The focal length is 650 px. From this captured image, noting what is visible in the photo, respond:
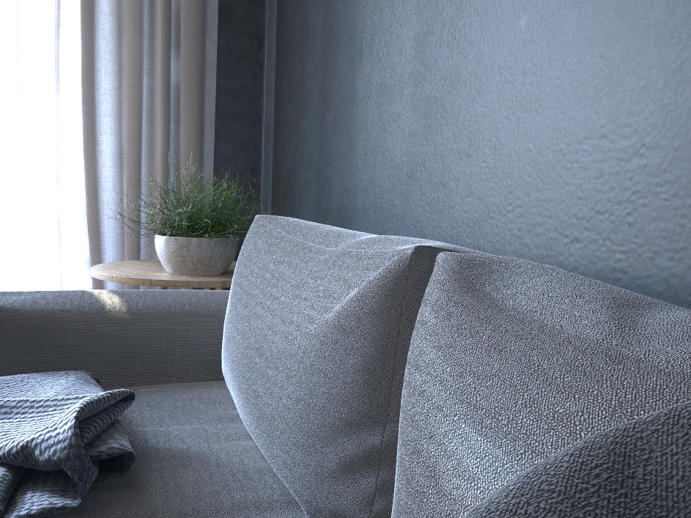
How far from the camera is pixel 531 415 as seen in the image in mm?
394

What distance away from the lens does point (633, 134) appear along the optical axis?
80 cm

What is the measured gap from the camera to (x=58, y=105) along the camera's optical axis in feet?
7.92

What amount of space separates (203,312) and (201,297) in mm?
54

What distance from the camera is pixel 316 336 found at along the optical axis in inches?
31.2

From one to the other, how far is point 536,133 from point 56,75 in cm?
203

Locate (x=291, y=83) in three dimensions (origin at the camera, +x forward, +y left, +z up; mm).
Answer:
(2417, 200, 647)

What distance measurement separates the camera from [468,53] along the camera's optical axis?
1.18 m

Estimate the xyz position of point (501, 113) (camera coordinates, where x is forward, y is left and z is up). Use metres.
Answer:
(1.08, -0.26, 0.24)

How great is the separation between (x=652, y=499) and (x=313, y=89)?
2.01m

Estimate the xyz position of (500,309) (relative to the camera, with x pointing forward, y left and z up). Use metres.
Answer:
(0.53, -0.13, -0.04)

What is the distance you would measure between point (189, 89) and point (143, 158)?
0.32 m

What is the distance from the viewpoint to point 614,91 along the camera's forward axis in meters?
0.83

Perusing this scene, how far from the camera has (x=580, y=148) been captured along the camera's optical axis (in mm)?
888

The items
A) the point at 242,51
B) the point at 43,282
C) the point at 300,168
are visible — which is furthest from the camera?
the point at 242,51

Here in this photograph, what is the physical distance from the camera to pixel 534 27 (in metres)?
0.99

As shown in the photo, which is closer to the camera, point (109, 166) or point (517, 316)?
point (517, 316)

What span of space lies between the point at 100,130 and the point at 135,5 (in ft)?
1.59

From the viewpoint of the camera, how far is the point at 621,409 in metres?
0.36

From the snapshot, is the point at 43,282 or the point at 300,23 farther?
the point at 43,282

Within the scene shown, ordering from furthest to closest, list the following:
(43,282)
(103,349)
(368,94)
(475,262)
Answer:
(43,282) → (368,94) → (103,349) → (475,262)

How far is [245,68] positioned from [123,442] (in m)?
2.19

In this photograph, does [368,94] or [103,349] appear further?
[368,94]
